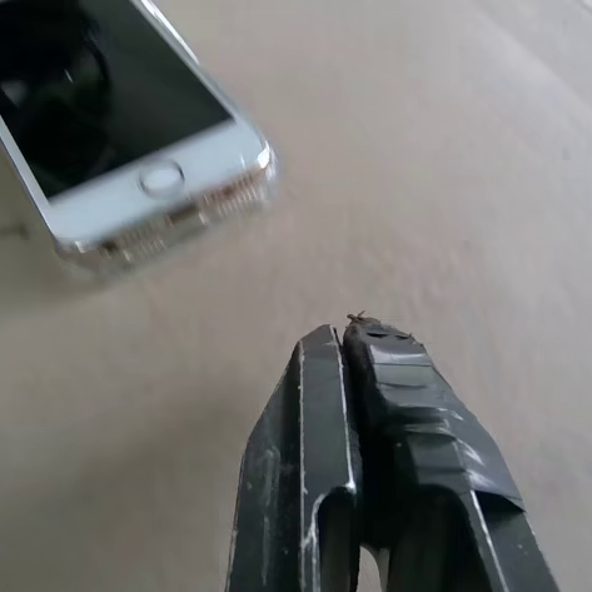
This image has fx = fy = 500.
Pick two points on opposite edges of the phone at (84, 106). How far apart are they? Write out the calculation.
Physical size: about 5.8 cm
Endpoints: (4, 152), (187, 49)
Size in the image = sqrt((187 - 4)^2 + (152 - 49)^2) = 210 px
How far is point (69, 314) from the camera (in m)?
0.12
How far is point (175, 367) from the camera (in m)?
0.11
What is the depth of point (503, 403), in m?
0.11
